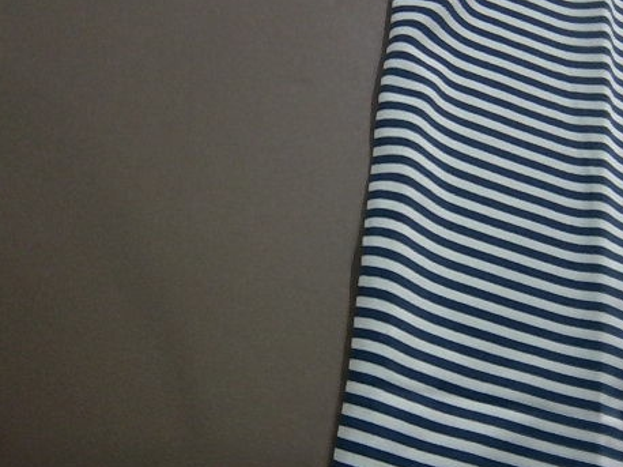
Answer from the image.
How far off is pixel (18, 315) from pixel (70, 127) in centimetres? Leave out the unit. 5.7
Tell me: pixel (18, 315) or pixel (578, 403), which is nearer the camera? pixel (18, 315)
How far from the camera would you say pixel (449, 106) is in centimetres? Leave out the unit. 21.5
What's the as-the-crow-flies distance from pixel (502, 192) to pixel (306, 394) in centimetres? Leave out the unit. 9.3
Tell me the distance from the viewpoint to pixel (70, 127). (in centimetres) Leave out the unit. 18.6
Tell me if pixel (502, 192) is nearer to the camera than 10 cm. No.
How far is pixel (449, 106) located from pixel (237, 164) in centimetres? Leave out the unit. 7.5
